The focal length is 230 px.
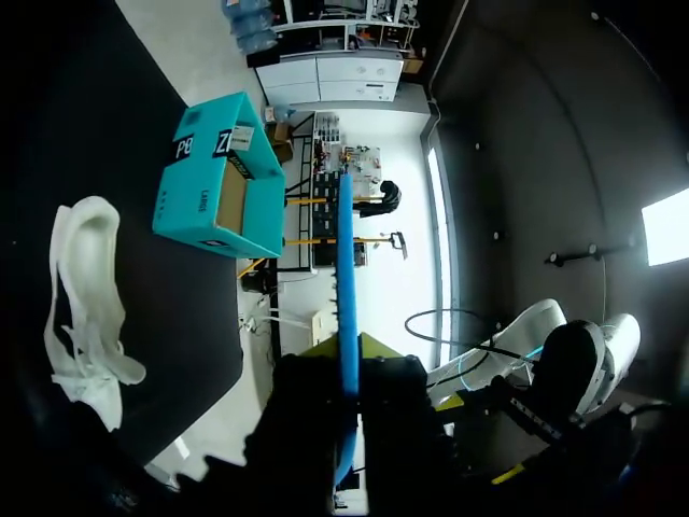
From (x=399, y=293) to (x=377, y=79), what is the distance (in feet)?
9.956

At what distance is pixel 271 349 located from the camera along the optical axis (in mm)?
2924

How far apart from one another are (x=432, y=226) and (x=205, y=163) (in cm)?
341.7

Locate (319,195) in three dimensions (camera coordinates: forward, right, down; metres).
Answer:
(2.830, -0.427, -0.711)

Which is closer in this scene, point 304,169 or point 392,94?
point 392,94

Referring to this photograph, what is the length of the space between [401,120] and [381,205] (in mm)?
1744

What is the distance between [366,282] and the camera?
10.362 feet

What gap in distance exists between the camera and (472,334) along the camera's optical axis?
2.891 m

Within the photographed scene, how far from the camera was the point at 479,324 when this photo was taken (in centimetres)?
289.5

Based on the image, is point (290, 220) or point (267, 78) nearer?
point (267, 78)

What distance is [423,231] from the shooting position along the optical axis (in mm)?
3345

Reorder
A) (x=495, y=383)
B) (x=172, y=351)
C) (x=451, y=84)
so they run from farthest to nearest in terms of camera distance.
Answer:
(x=451, y=84) > (x=172, y=351) > (x=495, y=383)

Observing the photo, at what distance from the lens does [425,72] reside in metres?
2.817

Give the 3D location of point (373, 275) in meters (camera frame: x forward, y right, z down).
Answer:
(3.178, 0.289, 0.342)

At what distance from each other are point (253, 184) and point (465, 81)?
3.642m

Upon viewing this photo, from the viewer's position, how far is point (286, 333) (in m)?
3.055

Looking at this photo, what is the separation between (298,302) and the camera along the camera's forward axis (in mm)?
3090

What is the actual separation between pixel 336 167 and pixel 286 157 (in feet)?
2.689

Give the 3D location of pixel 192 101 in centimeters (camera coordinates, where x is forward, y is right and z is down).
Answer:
(107.6, -118.3, -110.0)

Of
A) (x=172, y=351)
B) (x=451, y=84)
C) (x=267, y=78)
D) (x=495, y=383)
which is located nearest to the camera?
(x=495, y=383)

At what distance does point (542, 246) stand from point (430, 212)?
72.01 inches

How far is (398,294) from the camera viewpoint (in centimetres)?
316.9

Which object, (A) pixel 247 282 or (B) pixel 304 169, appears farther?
(B) pixel 304 169
